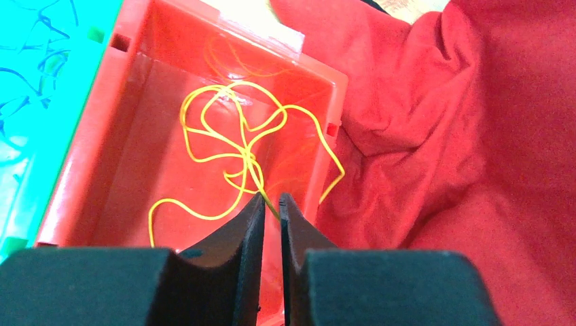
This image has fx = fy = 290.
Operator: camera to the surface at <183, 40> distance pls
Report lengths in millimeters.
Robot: Roughly 159 millimeters.
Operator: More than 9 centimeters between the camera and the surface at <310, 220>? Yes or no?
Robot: Yes.
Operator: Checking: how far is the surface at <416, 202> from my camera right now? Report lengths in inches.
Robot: Roughly 9 inches.
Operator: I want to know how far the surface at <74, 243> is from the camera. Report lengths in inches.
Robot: Roughly 5 inches.
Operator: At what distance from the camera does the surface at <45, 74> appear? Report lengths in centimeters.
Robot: Roughly 17 centimeters.
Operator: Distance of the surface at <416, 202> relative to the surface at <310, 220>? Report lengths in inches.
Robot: Roughly 4 inches.
